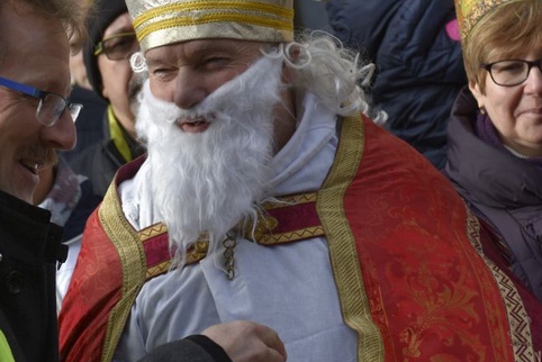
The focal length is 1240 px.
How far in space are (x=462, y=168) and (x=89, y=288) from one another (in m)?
1.26

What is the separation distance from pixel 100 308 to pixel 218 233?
1.21ft

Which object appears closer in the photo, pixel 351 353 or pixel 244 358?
pixel 244 358

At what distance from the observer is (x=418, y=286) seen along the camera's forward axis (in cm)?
317

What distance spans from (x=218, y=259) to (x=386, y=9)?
5.77 feet

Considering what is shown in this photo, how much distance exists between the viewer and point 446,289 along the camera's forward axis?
3.17 meters

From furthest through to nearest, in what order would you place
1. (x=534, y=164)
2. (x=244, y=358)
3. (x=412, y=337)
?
(x=534, y=164)
(x=412, y=337)
(x=244, y=358)

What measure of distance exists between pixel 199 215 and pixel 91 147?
2.18m

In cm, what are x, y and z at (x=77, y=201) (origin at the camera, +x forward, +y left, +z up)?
(451, 71, -8)

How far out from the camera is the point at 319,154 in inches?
135

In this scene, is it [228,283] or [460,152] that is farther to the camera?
[460,152]

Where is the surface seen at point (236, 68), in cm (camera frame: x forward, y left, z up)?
(345, 10, 31)

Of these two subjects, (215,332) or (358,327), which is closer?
(215,332)

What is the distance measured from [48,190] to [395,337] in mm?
1774

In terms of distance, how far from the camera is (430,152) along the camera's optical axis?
4552 millimetres

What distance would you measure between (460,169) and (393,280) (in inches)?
31.6

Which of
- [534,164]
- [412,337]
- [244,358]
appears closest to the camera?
[244,358]

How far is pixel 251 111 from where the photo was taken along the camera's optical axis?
339 centimetres

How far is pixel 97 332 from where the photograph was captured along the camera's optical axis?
10.5 ft

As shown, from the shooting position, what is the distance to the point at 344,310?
3.17 metres

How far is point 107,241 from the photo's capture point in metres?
3.36

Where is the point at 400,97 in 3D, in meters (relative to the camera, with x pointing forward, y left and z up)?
(4.62, -0.48, 0.31)

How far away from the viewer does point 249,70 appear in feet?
11.3
